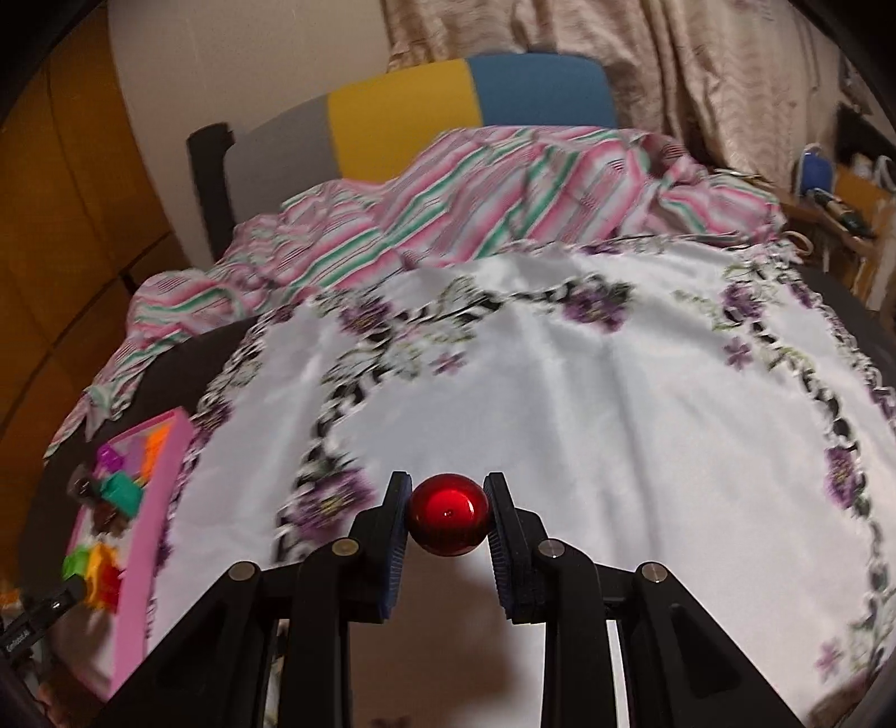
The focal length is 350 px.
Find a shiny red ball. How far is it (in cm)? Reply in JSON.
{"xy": [447, 514], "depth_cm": 9.6}
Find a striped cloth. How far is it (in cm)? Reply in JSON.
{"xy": [476, 191], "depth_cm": 51.1}
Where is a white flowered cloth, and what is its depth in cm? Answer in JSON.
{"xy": [616, 420], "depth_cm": 21.2}
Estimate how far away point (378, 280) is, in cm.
54.8
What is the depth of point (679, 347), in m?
0.243
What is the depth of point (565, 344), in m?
0.272
